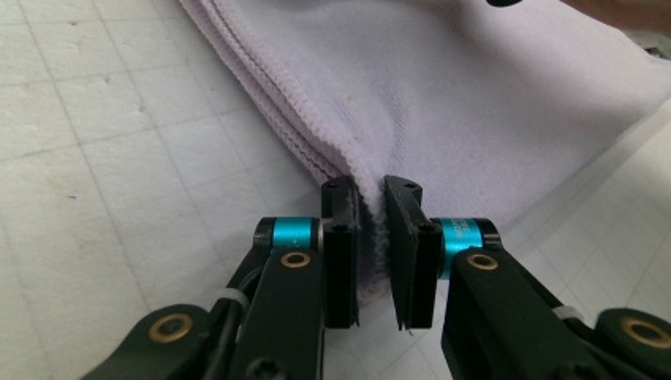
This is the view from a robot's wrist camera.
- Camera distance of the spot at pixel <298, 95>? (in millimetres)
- approximately 97 millimetres
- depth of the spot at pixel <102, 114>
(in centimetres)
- approximately 10.1 centimetres
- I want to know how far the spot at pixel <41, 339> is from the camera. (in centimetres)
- approximately 7.2 centimetres
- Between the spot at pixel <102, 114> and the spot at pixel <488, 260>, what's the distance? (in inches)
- approximately 4.4 inches
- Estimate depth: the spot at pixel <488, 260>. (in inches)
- approximately 2.7 inches
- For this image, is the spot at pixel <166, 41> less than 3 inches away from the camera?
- nope
